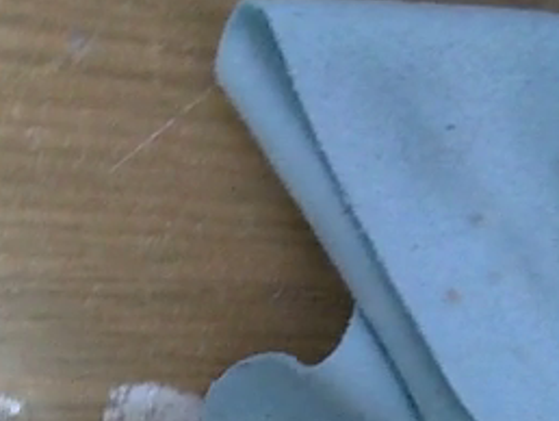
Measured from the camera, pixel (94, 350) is 8.9 cm away.
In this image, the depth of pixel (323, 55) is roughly 7.8 cm.
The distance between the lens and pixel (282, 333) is 9.0 cm.
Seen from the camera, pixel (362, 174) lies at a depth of 7.8 cm.
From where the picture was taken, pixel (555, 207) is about 7.8 cm away.
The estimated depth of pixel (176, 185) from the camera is 8.7 cm.
